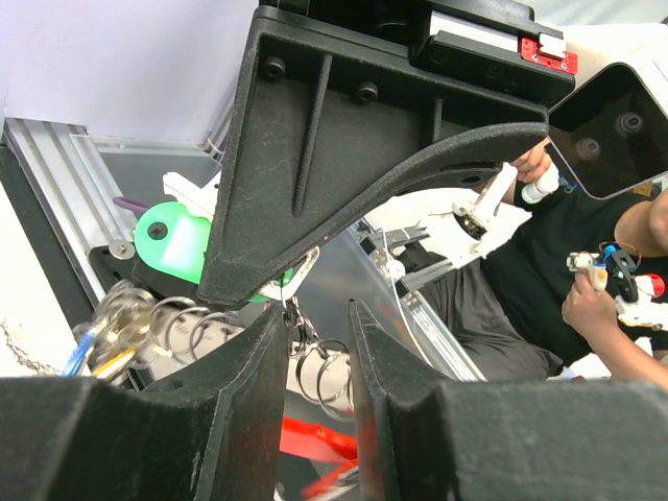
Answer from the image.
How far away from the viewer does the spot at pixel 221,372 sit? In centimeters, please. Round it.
Its depth is about 8 cm.
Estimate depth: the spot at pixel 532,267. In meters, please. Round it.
Roughly 1.07 m.
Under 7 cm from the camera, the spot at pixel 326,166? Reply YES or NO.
NO
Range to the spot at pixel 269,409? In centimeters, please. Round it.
Maybe 10 cm.
